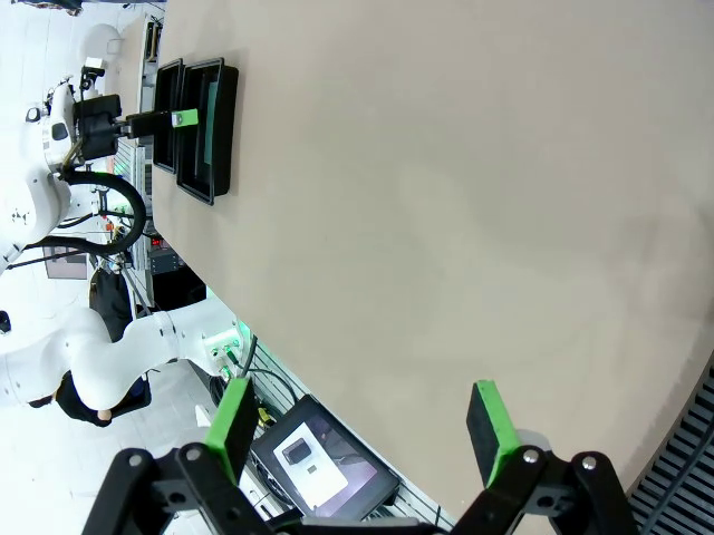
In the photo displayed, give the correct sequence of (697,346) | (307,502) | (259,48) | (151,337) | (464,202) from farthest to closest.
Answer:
1. (151,337)
2. (307,502)
3. (259,48)
4. (464,202)
5. (697,346)

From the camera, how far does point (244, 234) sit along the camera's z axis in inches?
19.22

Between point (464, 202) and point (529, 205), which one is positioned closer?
point (529, 205)

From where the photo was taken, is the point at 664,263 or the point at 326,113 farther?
the point at 326,113

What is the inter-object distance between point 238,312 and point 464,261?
1.234ft

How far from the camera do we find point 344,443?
62.6 cm

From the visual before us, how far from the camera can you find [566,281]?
0.21 metres

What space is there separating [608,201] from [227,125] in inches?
17.14

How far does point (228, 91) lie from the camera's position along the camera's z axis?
44.1cm

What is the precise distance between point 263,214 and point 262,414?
1.810ft

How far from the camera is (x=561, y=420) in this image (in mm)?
223

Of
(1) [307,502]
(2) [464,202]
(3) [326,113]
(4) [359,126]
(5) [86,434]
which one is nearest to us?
(2) [464,202]

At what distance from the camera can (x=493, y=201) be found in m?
0.24

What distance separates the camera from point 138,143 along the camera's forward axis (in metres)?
1.47

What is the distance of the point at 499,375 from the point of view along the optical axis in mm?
256

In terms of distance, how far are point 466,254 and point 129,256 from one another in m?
1.98

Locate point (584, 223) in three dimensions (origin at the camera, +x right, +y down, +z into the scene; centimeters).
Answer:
(12.6, -3.0, 19.6)

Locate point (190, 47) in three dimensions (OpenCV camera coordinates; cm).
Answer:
(-27.6, -38.2, 54.5)

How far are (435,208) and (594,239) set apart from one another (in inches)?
4.42

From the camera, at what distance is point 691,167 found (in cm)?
14.4

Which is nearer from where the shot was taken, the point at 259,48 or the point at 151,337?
the point at 259,48

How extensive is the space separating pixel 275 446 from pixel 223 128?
0.52m

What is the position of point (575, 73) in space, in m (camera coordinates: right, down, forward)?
(0.121, -0.114, 0.178)
